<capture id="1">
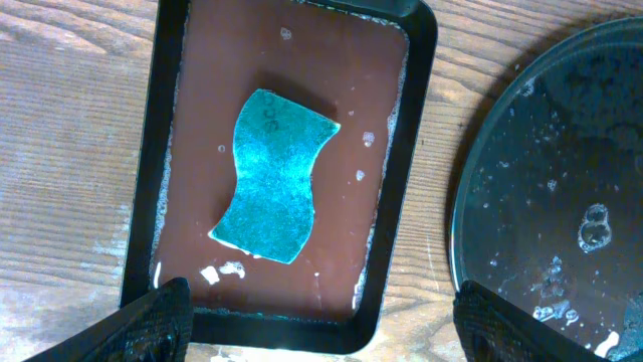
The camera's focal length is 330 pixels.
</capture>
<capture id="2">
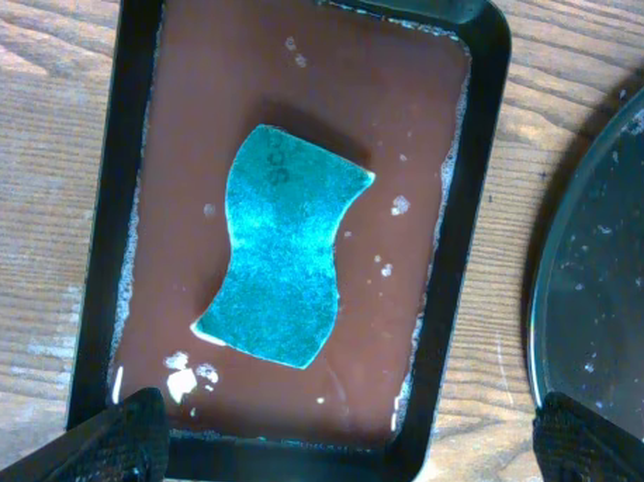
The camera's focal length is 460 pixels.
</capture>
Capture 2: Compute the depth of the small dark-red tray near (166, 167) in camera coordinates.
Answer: 24.8 cm
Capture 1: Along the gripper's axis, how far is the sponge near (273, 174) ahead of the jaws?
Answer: 14.6 cm
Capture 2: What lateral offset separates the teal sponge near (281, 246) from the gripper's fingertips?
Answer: Left: 3.6 cm
